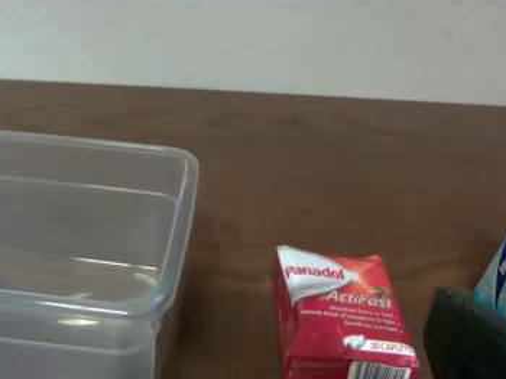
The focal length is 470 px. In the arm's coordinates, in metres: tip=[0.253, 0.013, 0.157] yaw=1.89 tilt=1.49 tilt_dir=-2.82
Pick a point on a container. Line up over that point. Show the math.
Container: at (41, 219)
Going straight down, the gripper lands: below the picture
Offset right in the picture ≈ -0.110 m
Offset up in the picture ≈ 0.197 m
Picture right, in the arm's axes = (cos(yaw), sin(yaw)) = (cos(1.89), sin(1.89)) = (-0.314, 0.949)
Picture up, in the arm's axes = (-sin(yaw), cos(yaw)) = (-0.949, -0.314)
Move = offset right × picture right + offset up × picture up = -0.110 × (-0.314, 0.949) + 0.197 × (-0.949, -0.314) = (-0.152, -0.166) m
Goal = tip + move = (0.253, 0.013) + (-0.152, -0.166) = (0.101, -0.153) m
Distance to move = √((-0.152)² + (-0.166)²) = 0.225 m
Lined up before moving (within 0.02 m)? 0.225 ≥ 0.02, so no
